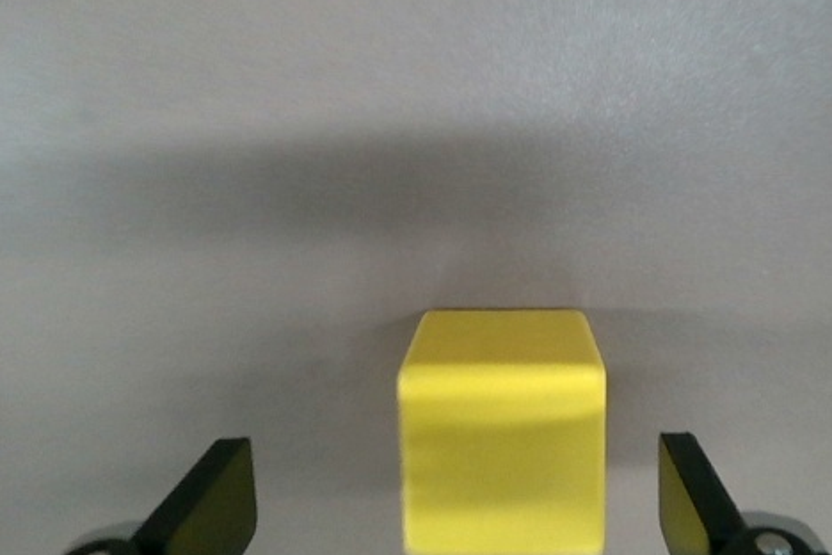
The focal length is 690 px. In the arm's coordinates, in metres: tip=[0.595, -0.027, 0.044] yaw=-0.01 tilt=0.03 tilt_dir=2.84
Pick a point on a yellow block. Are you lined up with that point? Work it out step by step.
Yellow block: at (500, 385)
Spot straight below the gripper: (456, 447)
Offset right in the picture ≈ 0.011 m
Offset up in the picture ≈ 0.017 m
Picture right, in the arm's axes = (cos(yaw), sin(yaw)) = (cos(-0.01), sin(-0.01)) = (1.000, -0.010)
Picture up, in the arm's axes = (-sin(yaw), cos(yaw)) = (0.010, 1.000)
Move = offset right × picture right + offset up × picture up = 0.011 × (1.000, -0.010) + 0.017 × (0.010, 1.000) = (0.011, 0.017) m
New position = tip + move = (0.595, -0.027) + (0.011, 0.017) = (0.606, -0.010) m
Length of the move = √(0.011² + 0.017²) = 0.02025 m
Lined up (within 0.02 m)? 0.02025 ≥ 0.02, so no
